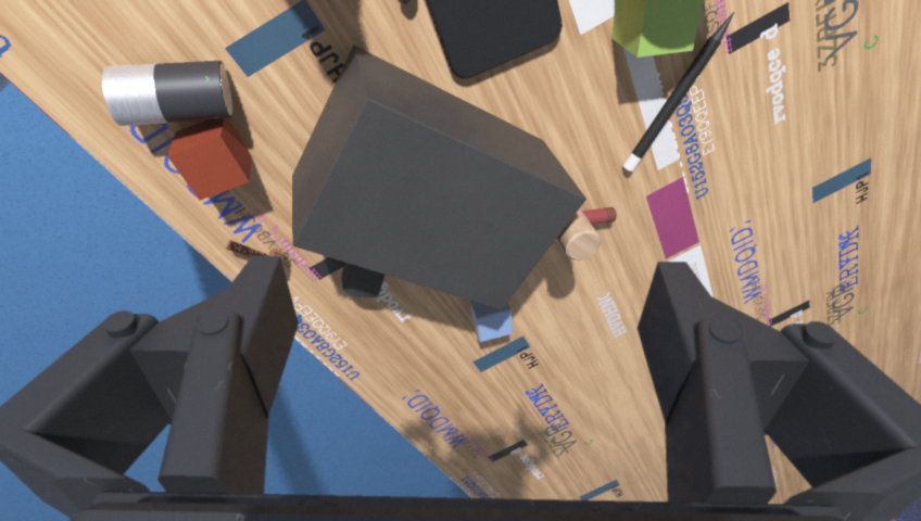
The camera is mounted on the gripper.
Q1. How far are you from the cube at 211,157? Measure from the fingertips.
[a] 9.9 centimetres [b] 16.8 centimetres [c] 48.8 centimetres [d] 28.6 centimetres
A1. [d]

Q2. What lateral offset do the fingertips have to make up to be aligned with the box at 427,186?
[a] right 2.4 centimetres [b] left 2.4 centimetres
A2. [b]

Q3. Is the robot's tool lined up with the cube at 656,25, allowing 5 centimetres of error?
[a] No [b] Yes
A3. [a]

Q4. Along the approach vector, what's the offset from the TCP to the bolt at 251,251?
[a] 127.1 centimetres [b] 23.4 centimetres [c] 41.1 centimetres [d] 72.3 centimetres
A4. [b]

Q5. Give the along-axis distance from the fingertip plane to the box at 427,186.
[a] 9.1 centimetres [b] 4.2 centimetres [c] 19.6 centimetres [d] 2.0 centimetres
A5. [c]

Q6. Sideways move to line up with the block at 491,320, please.
[a] left 2.0 centimetres [b] right 2.0 centimetres
A6. [b]

